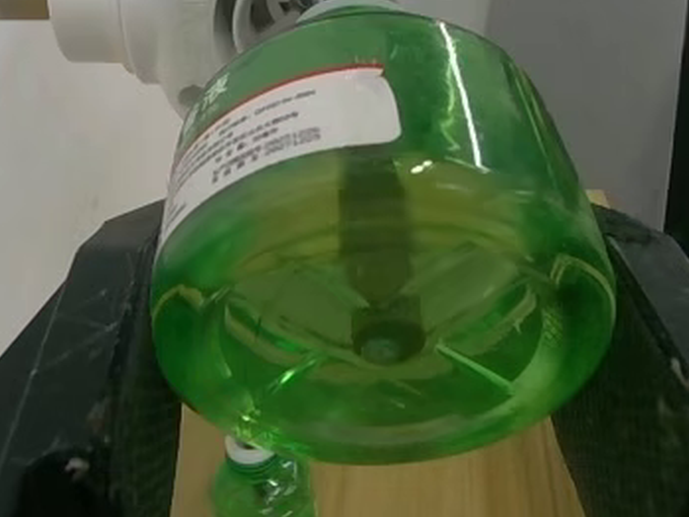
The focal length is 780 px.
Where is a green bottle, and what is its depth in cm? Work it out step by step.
Location: (383, 281)
Edges: (162, 234), (599, 234)
Apparent size = 599 - 162 = 437 px
Physical size ≈ 3.7 cm
Distance = focal length · physical size / apparent size = 780 · 3.7 / 437 = 6.6 cm
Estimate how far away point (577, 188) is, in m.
0.070
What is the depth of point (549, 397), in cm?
7.2
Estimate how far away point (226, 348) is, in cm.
7.0
